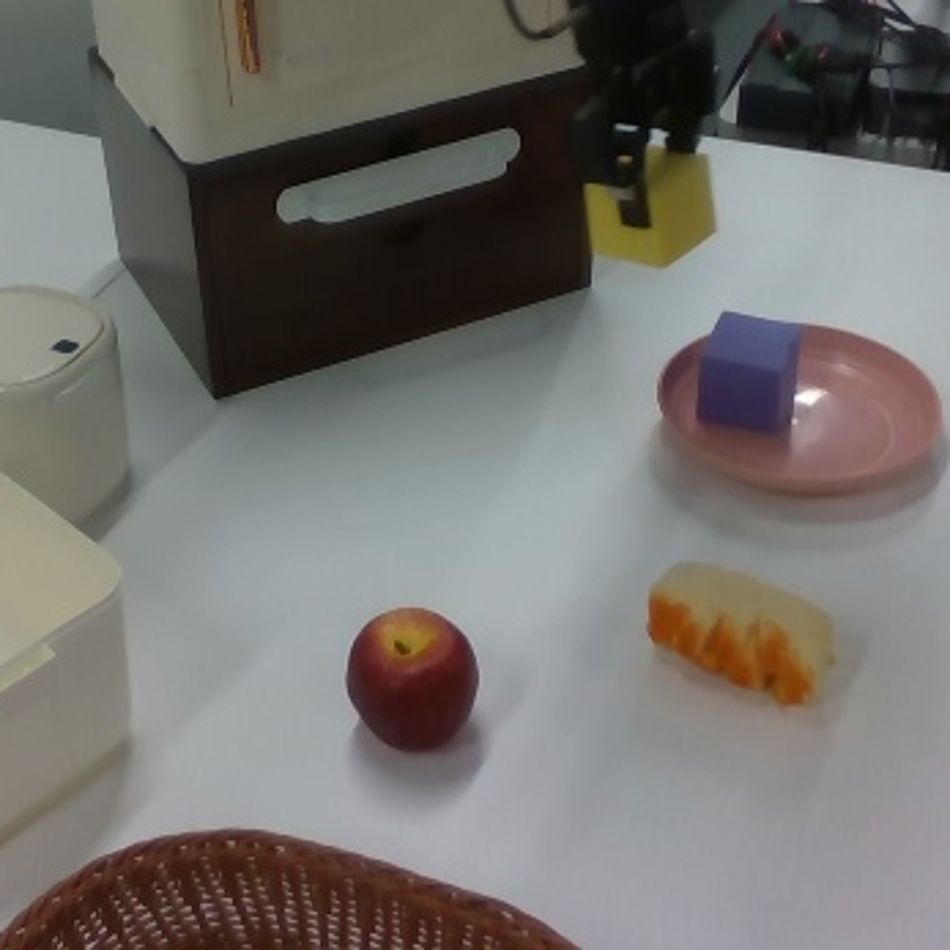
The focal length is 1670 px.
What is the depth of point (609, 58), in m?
1.07
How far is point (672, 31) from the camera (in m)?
1.06
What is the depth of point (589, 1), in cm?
106.5
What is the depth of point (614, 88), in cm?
107.9
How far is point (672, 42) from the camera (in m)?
1.06
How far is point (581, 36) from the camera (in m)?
1.08
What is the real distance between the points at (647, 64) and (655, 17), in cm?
4.7
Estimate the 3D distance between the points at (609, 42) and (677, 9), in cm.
4.7
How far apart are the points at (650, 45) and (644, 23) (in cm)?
1.5
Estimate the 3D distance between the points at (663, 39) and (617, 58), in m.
0.03
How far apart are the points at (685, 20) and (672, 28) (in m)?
0.02
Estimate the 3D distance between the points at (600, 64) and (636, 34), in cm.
3.2
